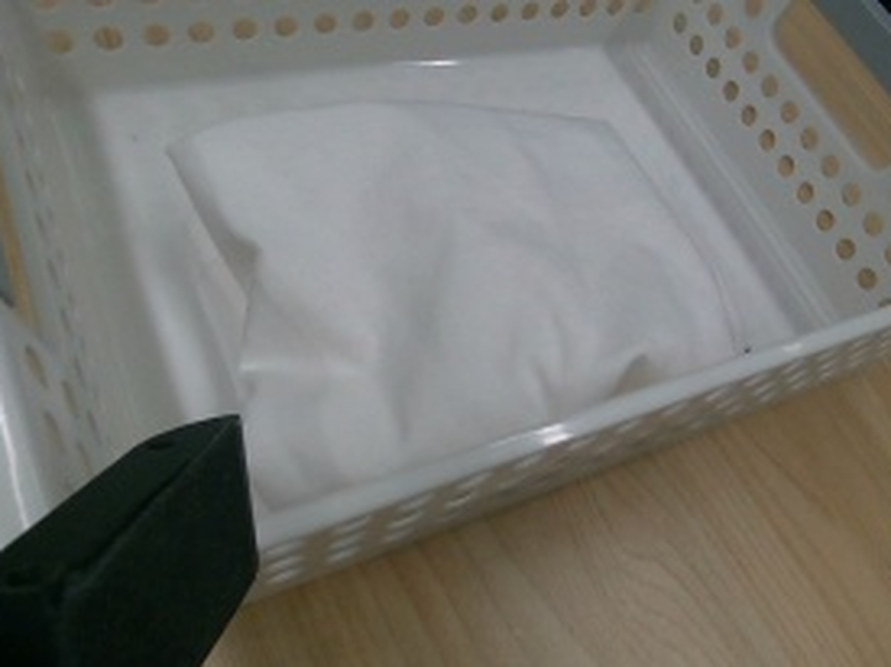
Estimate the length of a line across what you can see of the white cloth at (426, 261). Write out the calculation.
Actual size ≈ 13.0 cm
Edge pixels: (248, 317), (650, 191)
Size in pixels = √((650 − 248)² + (317 − 191)²) = 421 px
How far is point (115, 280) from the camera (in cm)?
22.1
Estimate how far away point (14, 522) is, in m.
0.11
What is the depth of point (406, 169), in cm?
21.0
